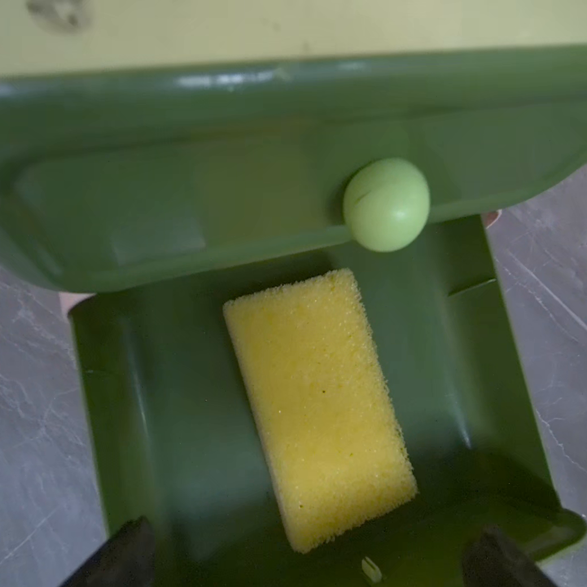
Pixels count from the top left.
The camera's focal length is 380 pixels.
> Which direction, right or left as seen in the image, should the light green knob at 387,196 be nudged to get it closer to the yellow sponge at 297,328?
Left
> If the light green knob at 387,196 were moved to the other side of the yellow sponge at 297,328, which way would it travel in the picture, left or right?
Left
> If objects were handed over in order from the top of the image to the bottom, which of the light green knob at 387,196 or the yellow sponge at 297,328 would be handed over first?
The light green knob
